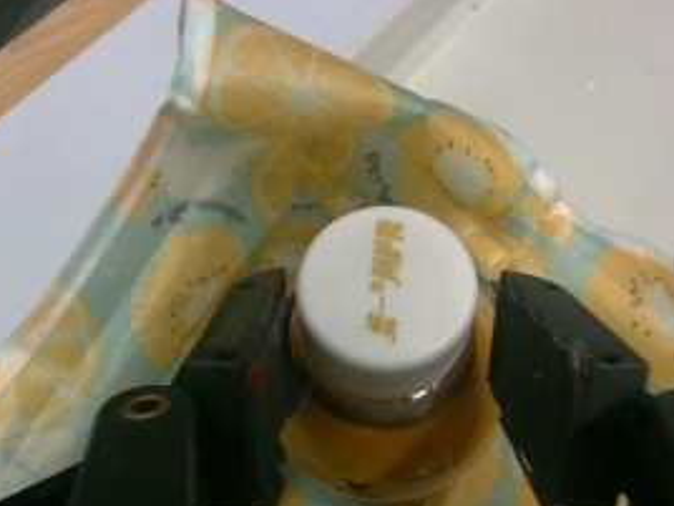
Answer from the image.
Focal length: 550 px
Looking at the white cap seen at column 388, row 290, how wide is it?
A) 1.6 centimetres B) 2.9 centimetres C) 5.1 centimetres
B)
